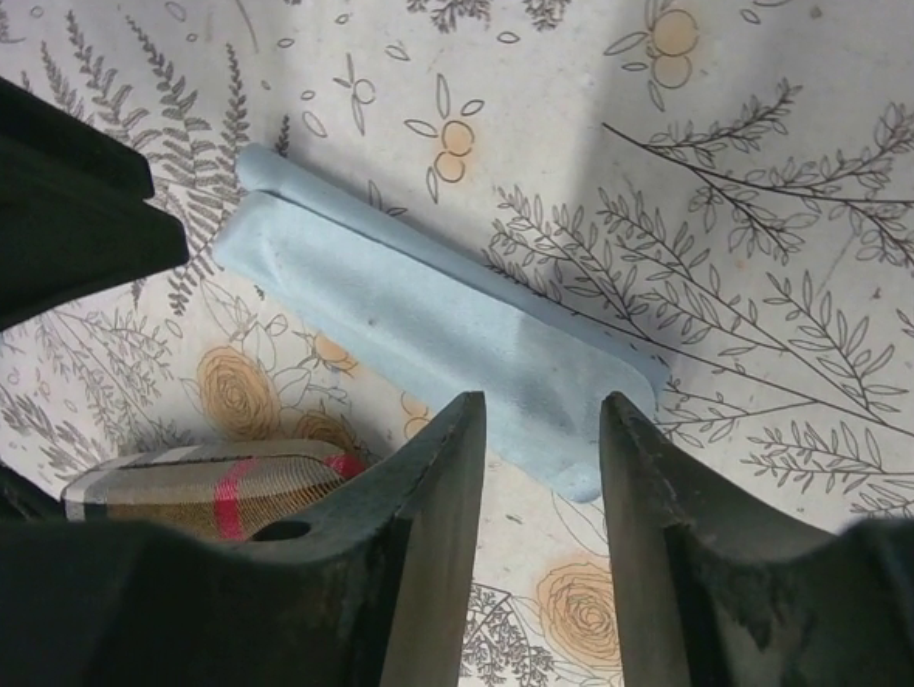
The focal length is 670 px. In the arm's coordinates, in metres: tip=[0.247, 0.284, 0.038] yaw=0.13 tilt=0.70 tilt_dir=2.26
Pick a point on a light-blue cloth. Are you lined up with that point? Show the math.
Light-blue cloth: pixel (425, 315)
Going straight down, the gripper lands at: (580, 369)
Gap right in the picture ≈ -0.046 m
Gap up in the picture ≈ 0.009 m
Picture right, in the arm's axes = (cos(yaw), sin(yaw)) = (cos(0.13), sin(0.13)) = (0.992, 0.130)
Picture up, in the arm's axes = (-sin(yaw), cos(yaw)) = (-0.130, 0.992)
Move = gap right × picture right + gap up × picture up = -0.046 × (0.992, 0.130) + 0.009 × (-0.130, 0.992) = (-0.047, 0.003) m
Target = tip + move = (0.247, 0.284) + (-0.047, 0.003) = (0.200, 0.287) m
Distance to move = √((-0.047)² + 0.003²) = 0.047 m
Lined up (within 0.02 m)? 0.047 ≥ 0.02, so no
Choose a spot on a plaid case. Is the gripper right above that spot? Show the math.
Plaid case: pixel (216, 489)
Going straight down, the gripper lands at: (580, 369)
Gap right in the picture ≈ -0.111 m
Gap up in the picture ≈ -0.047 m
Picture right, in the arm's axes = (cos(yaw), sin(yaw)) = (cos(0.13), sin(0.13)) = (0.992, 0.130)
Picture up, in the arm's axes = (-sin(yaw), cos(yaw)) = (-0.130, 0.992)
Move = gap right × picture right + gap up × picture up = -0.111 × (0.992, 0.130) + (-0.047) × (-0.130, 0.992) = (-0.104, -0.061) m
Target = tip + move = (0.247, 0.284) + (-0.104, -0.061) = (0.143, 0.223) m
Distance to move = √((-0.104)² + (-0.061)²) = 0.121 m
Lined up (within 0.02 m)? 0.121 ≥ 0.02, so no
